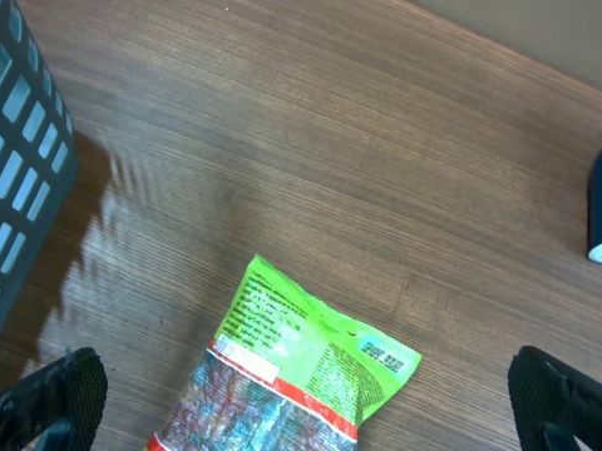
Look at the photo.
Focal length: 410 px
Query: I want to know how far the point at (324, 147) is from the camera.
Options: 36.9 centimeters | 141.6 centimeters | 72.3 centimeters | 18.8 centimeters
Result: 36.9 centimeters
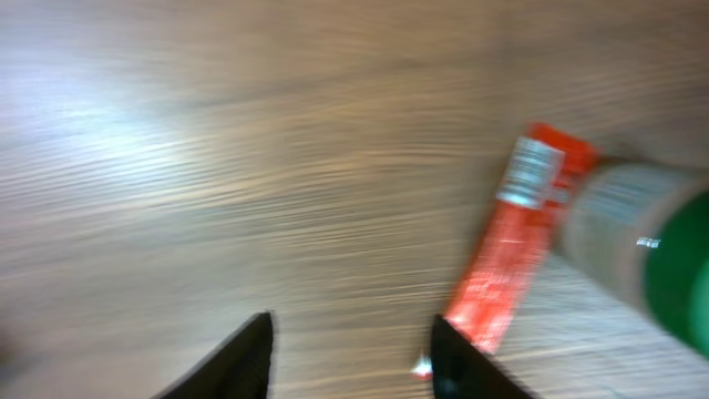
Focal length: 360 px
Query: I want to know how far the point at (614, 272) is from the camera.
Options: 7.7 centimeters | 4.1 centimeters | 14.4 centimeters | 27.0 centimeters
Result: 14.4 centimeters
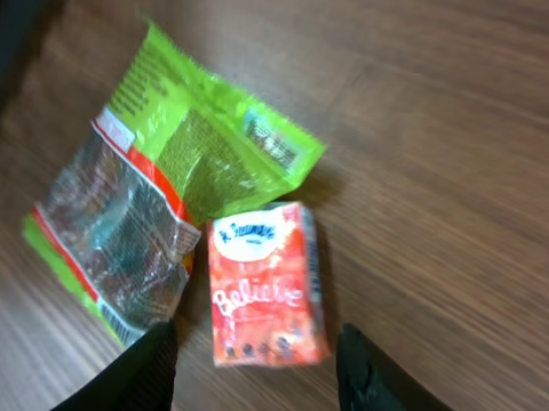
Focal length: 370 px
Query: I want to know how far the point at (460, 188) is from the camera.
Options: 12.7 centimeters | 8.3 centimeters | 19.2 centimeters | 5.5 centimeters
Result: 19.2 centimeters
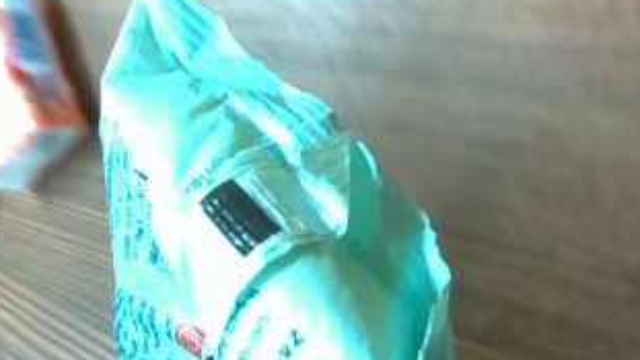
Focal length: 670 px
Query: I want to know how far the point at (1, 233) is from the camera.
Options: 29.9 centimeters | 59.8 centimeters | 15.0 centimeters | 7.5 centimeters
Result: 29.9 centimeters
